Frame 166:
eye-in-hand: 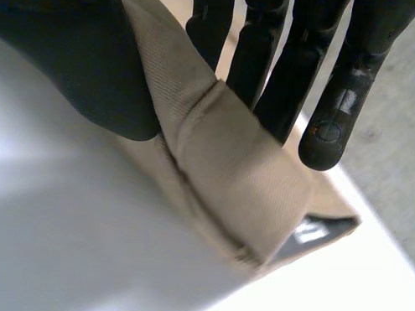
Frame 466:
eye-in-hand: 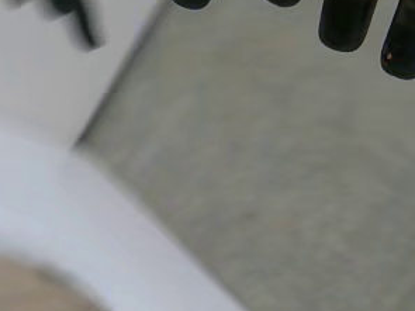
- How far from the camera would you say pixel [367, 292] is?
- 642mm
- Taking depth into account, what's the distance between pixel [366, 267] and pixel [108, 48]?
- 538mm
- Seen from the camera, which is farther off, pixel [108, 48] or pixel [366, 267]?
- Pixel [108, 48]
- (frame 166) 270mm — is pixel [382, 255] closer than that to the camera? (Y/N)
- N
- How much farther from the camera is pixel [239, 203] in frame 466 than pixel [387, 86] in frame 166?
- 201mm
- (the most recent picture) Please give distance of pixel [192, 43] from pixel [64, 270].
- 443mm
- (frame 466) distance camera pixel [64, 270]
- 595mm
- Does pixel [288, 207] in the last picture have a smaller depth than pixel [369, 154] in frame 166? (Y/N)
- N
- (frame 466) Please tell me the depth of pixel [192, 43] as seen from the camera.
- 890mm
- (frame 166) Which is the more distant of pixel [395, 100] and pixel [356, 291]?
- Pixel [395, 100]
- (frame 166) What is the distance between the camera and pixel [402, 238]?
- 576mm
